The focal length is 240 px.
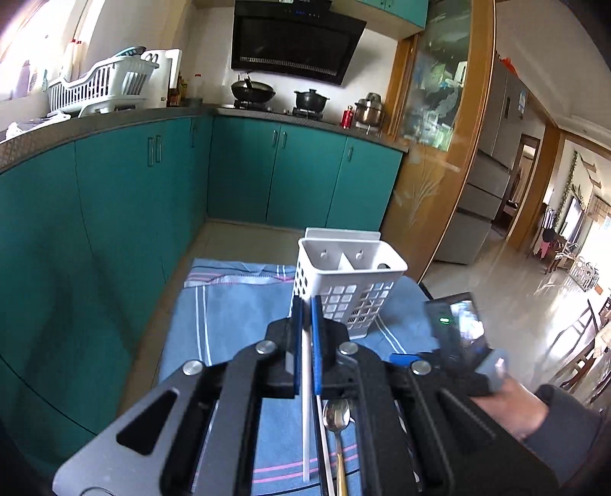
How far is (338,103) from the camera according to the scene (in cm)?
170.3

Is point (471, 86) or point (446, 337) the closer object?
point (446, 337)

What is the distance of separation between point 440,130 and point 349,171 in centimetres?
66.6

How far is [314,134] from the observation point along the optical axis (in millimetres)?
1350

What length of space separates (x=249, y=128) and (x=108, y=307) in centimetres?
122.3

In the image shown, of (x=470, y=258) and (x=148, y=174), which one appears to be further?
(x=470, y=258)

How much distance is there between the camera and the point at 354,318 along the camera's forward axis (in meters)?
0.34

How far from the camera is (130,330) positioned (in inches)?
23.13

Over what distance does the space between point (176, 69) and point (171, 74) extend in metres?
0.03

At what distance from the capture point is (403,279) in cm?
55.0

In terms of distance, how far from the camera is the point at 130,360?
560 millimetres

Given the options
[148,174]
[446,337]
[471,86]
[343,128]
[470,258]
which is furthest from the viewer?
[470,258]

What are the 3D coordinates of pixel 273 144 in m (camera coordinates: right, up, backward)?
(-0.199, 0.605, -1.362)

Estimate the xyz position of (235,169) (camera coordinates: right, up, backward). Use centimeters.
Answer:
(-45.1, 47.0, -141.2)

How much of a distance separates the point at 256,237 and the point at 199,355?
128.0 centimetres

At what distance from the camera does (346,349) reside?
79mm

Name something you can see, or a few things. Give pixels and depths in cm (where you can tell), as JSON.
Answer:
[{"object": "white chopstick", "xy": [306, 400]}, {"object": "spoon", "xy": [336, 419], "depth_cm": 23.4}, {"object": "white utensil holder", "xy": [345, 282], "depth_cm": 28.1}]

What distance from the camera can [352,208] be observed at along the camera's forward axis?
1.65m
